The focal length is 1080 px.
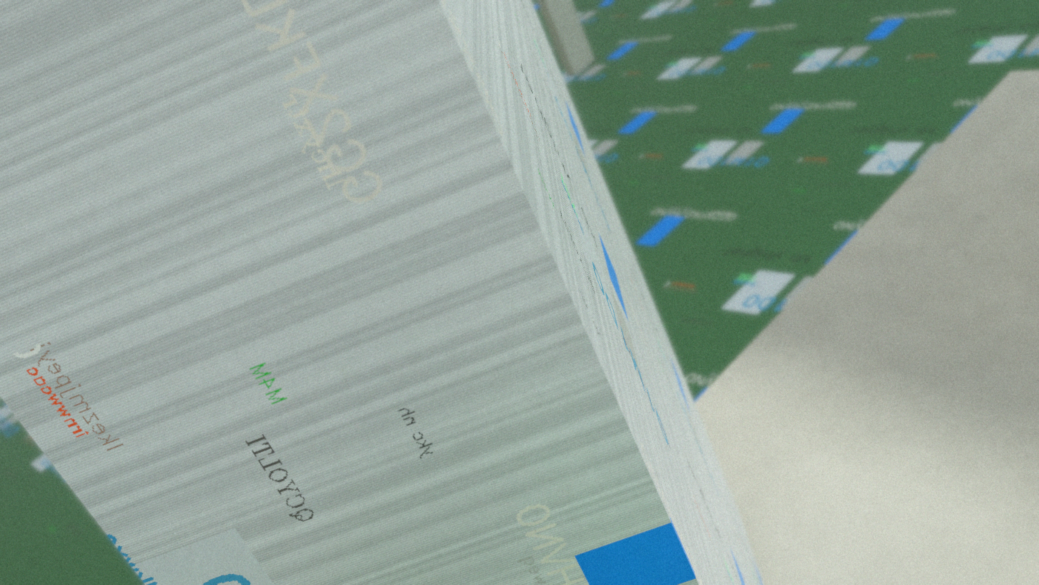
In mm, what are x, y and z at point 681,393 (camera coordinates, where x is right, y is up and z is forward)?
(41, -25, 272)

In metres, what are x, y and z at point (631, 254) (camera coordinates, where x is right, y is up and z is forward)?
(0.031, 0.010, 0.296)

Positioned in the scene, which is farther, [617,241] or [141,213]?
[617,241]

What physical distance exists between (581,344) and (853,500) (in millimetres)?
267

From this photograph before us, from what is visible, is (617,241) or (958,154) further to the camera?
(958,154)

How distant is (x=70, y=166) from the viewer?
9.7cm

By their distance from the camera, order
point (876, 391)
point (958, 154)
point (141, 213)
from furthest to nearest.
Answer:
point (958, 154)
point (876, 391)
point (141, 213)

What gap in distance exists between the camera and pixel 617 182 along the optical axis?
2.173 m

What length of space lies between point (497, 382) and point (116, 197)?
40 millimetres

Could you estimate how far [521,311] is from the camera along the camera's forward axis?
0.346ft

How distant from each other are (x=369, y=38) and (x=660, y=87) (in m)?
2.510

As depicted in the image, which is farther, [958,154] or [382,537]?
[958,154]

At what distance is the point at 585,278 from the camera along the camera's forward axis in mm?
129

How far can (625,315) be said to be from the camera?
17.5 centimetres

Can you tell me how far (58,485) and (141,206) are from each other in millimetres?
2119

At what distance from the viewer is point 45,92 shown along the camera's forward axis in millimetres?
94

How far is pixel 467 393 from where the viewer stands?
11.0cm

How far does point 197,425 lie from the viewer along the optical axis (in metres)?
0.110

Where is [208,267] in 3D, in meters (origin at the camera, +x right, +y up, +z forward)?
(-0.029, 0.002, 0.102)

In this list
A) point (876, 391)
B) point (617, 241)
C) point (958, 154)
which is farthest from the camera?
point (958, 154)

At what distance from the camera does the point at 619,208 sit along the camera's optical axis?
206.3 cm

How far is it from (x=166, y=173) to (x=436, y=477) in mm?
42

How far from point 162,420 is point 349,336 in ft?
0.071
